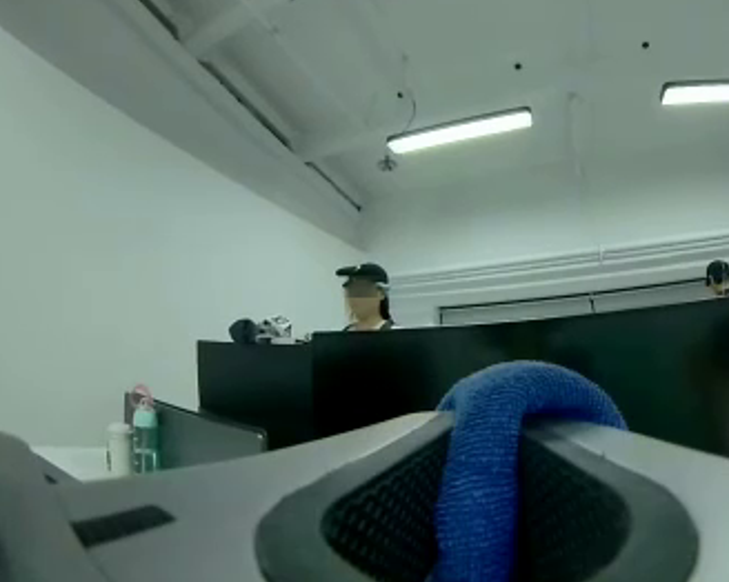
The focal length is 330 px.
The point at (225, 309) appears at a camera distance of 255.5 cm.
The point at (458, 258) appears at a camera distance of 352.6 cm.
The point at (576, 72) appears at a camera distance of 193.5 cm.
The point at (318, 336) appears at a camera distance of 55.6 cm.
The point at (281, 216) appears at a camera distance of 314.4 cm.
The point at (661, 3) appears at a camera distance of 119.5 cm.
